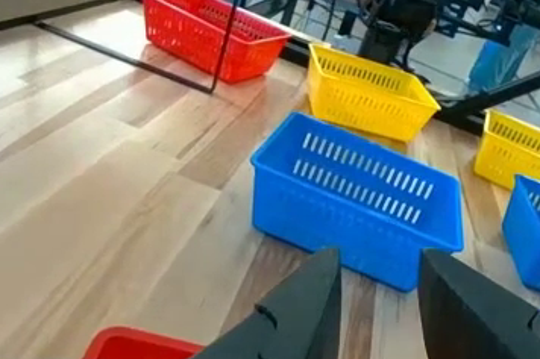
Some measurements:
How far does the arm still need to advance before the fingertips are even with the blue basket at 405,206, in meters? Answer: The remaining forward travel before the fingers are even with the blue basket at 405,206 is 0.308 m.
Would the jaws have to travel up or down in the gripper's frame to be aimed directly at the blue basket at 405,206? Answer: To aim directly at the blue basket at 405,206, the end effector must shift, in its own frame, down.
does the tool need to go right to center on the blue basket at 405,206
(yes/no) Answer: Yes
